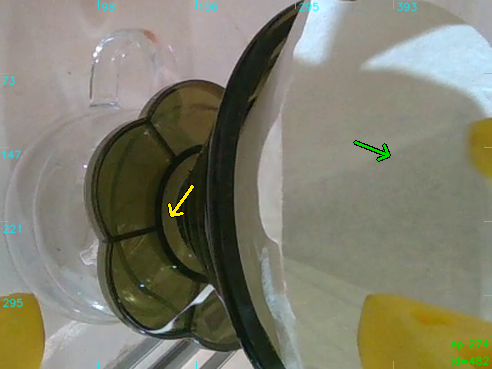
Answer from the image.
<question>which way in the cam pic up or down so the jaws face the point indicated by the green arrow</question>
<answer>up</answer>
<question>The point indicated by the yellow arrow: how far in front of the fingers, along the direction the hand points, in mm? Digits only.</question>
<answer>65</answer>
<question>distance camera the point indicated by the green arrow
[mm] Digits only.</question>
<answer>117</answer>
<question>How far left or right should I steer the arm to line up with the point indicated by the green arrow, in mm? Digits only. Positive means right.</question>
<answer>46</answer>
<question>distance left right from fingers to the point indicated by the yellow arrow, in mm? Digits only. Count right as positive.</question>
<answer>-10</answer>
